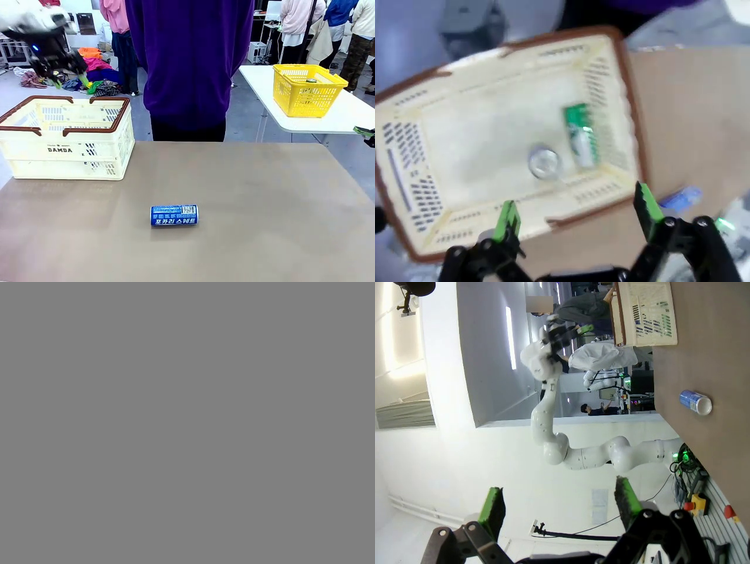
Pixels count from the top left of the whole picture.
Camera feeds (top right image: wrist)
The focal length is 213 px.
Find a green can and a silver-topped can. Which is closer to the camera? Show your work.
Green can: at (579, 134), depth ≈ 41.9 cm
Silver-topped can: at (543, 162), depth ≈ 32.9 cm
Compare the depths: 32.9 < 41.9
Closer: silver-topped can
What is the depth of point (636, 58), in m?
0.474
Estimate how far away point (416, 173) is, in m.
0.335
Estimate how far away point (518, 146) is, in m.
0.446
